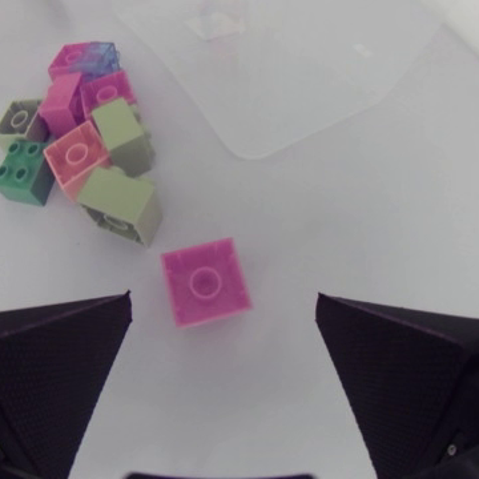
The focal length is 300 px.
Q1. If the image is turned a quarter turn counterclockwise, does the pink brick located at (205, 281) end up lower or higher than the green brick located at (24, 174)?
A1. higher

Q2. Sorting the image centre and the green brick located at (24, 174) by x ascending, which comes first, the object or the centre?
A2. the object

